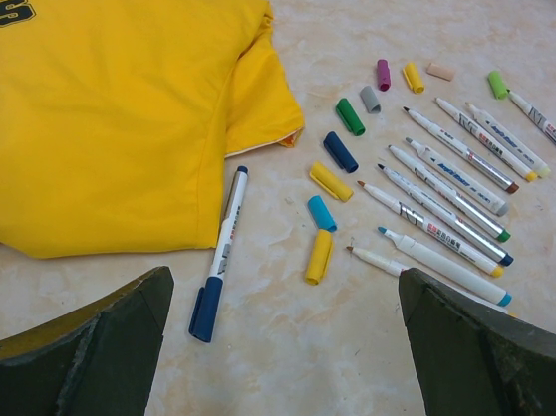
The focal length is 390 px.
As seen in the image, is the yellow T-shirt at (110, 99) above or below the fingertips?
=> above
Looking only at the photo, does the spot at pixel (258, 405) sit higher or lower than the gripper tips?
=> lower
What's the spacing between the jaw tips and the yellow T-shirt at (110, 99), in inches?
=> 7.9
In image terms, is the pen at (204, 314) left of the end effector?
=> yes
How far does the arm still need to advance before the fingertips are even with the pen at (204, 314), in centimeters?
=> 3.2
